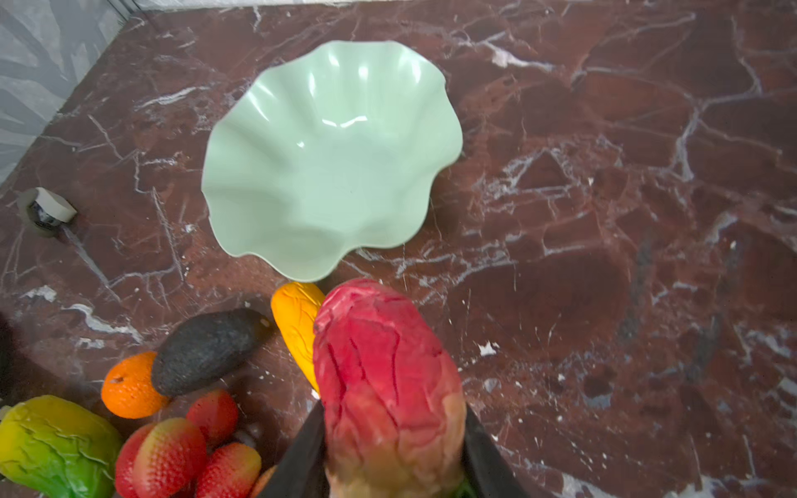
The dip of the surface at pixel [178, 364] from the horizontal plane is 16 deg.
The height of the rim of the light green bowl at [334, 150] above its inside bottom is 5.7 centimeters.
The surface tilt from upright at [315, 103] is 42 deg.
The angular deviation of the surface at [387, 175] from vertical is 84 deg.
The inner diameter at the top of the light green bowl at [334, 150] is 20.8 centimeters.
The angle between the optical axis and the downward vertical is 23 deg.
